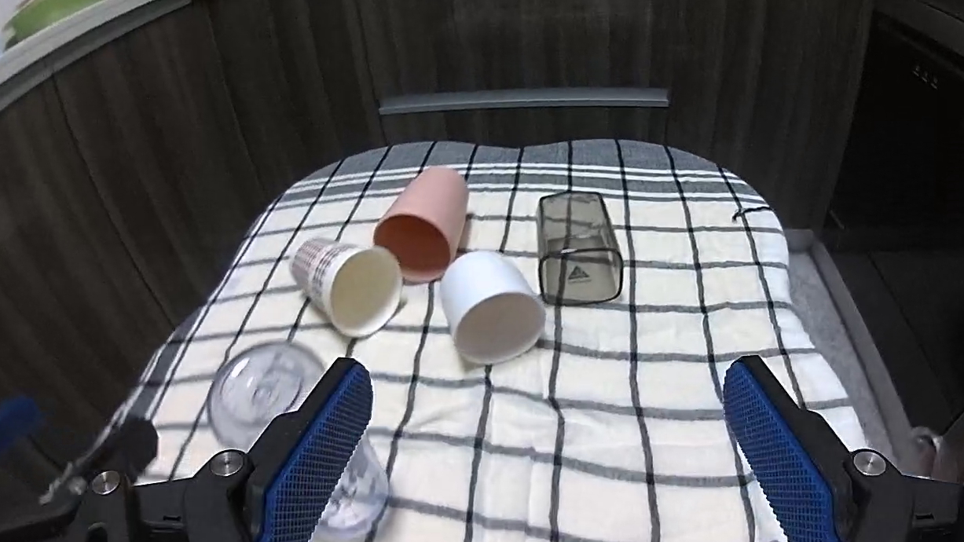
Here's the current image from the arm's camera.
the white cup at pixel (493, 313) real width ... 6 cm
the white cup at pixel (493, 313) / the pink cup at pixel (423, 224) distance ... 13 cm
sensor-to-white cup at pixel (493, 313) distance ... 32 cm
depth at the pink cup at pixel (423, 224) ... 41 cm
